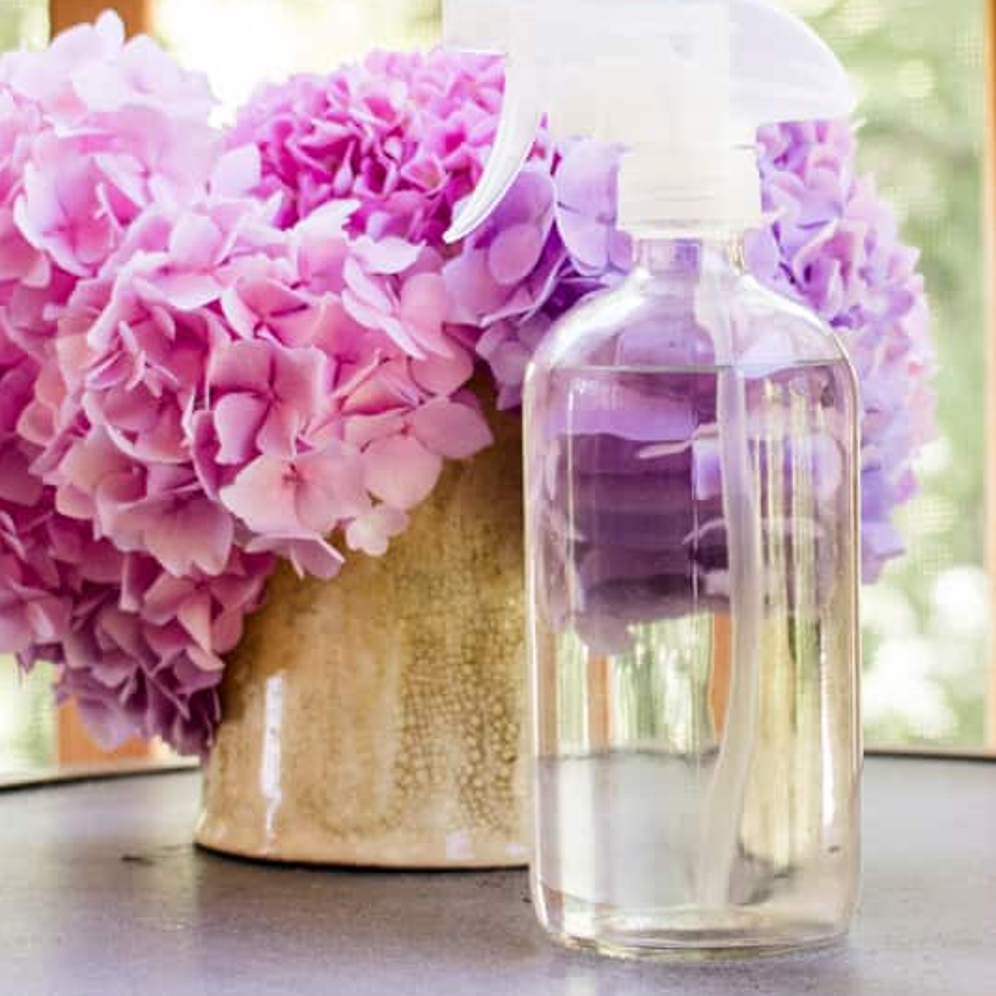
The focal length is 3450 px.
Need to know how long the bottle neck at [689, 256] is before moving on. 2.6 cm
